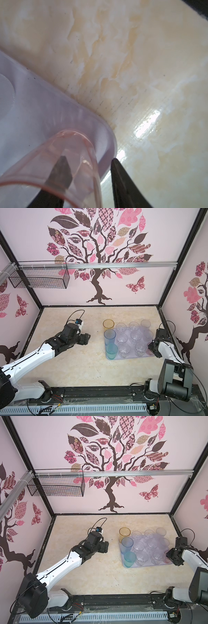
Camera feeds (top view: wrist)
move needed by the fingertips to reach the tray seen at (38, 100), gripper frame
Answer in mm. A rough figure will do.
Estimate: 54 mm to the left, 28 mm up and 53 mm forward.
